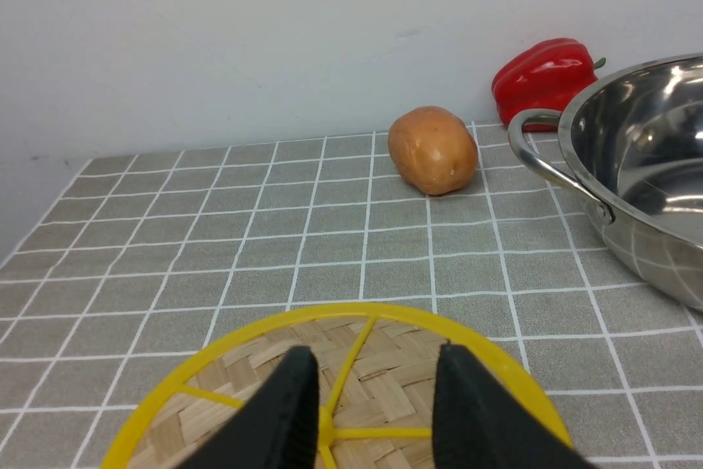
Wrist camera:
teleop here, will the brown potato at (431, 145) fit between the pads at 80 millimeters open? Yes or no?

yes

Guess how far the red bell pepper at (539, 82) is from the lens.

Estimated at 48.4 centimeters.

